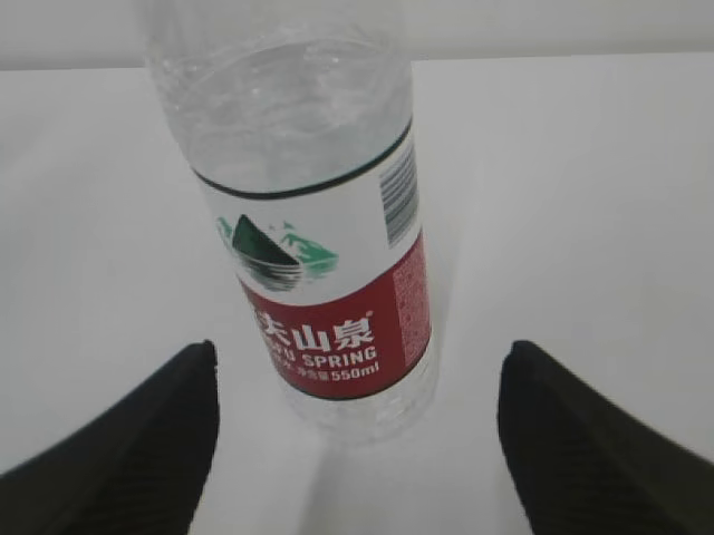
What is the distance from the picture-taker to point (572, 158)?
0.320m

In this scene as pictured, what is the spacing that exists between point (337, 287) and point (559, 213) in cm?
18.0

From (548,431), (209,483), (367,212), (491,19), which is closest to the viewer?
(548,431)

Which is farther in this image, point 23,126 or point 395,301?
point 23,126

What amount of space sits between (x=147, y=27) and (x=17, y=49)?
0.155 meters

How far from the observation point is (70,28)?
506 mm

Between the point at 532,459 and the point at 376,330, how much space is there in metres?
0.074

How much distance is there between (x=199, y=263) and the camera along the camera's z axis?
0.301 m

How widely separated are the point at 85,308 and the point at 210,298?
0.221ft

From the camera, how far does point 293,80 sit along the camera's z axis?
119 mm

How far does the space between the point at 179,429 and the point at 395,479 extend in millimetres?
125

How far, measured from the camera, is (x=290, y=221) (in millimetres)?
133

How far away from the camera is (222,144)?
0.413 feet

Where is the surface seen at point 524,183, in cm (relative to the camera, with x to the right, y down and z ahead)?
(9.4, -3.6, 31.1)

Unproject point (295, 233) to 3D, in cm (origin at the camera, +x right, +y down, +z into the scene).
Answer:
(-1.6, -0.3, 13.5)

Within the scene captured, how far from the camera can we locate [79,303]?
29.1cm

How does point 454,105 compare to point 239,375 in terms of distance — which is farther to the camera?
point 454,105

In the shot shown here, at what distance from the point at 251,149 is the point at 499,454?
0.474 ft

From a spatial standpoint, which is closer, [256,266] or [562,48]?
[256,266]

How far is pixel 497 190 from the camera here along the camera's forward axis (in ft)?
1.018

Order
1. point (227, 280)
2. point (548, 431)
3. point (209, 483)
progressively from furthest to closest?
point (227, 280)
point (209, 483)
point (548, 431)

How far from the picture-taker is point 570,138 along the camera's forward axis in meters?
0.335

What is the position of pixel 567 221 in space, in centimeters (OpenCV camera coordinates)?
(10.7, -1.4, 28.3)
